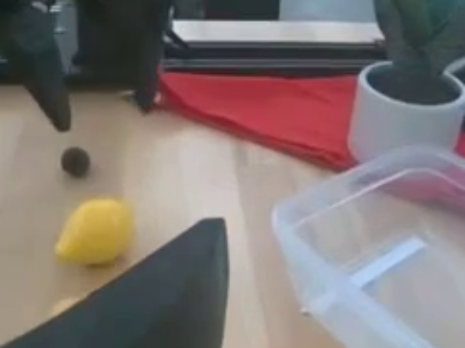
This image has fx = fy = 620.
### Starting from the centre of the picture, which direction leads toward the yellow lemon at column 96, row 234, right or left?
left

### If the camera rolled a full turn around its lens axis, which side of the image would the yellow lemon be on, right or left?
left

